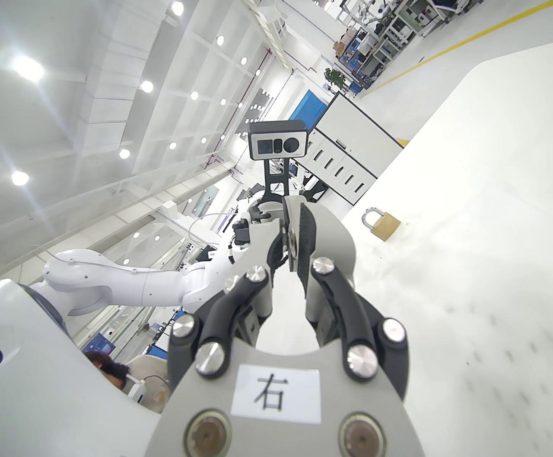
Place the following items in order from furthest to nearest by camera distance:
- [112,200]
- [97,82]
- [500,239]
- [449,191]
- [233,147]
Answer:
[233,147], [112,200], [97,82], [449,191], [500,239]

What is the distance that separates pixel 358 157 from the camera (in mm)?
1565

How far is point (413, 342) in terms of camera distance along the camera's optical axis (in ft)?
0.670

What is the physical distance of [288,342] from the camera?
0.452 metres

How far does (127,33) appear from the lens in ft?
7.176

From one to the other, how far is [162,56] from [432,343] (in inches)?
153.64

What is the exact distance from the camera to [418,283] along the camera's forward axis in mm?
242

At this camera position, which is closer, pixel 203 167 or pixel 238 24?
pixel 238 24

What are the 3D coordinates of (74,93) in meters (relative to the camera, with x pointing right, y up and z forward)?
(-2.266, 1.315, 2.133)

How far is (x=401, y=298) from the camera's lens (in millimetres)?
252

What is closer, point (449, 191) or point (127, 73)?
point (449, 191)

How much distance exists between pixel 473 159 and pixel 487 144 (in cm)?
2.5

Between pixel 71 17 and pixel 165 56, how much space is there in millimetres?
1294

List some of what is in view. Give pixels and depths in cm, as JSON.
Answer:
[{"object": "lock", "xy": [382, 223], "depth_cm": 33.8}]

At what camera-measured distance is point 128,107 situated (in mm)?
2809

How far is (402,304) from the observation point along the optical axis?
245mm

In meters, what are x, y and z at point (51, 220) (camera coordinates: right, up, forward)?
(-3.188, -0.129, 2.690)

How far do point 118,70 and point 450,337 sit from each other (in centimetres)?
354.9
